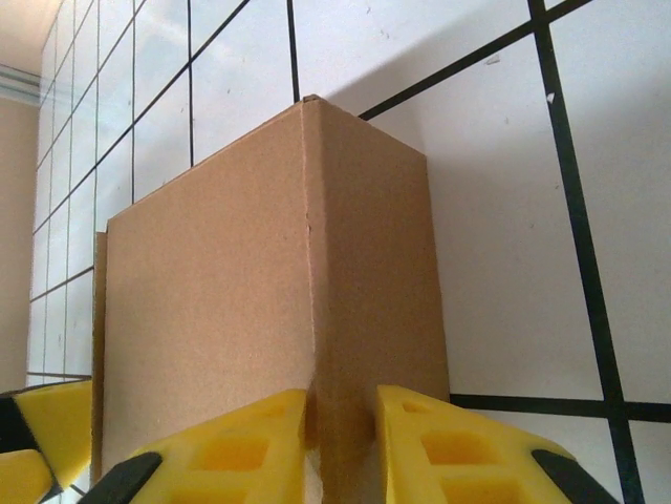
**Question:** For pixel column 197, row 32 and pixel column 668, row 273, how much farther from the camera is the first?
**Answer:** Approximately 17 cm.

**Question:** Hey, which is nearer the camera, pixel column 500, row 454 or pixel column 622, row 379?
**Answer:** Pixel column 500, row 454 is nearer the lens.

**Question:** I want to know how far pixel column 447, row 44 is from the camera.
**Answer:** 13 cm.

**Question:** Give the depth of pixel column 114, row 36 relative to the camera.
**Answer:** That's 39 cm.

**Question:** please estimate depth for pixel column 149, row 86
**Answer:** Depth: 31 cm.

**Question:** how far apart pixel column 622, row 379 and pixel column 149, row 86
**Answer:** Just about 34 cm.

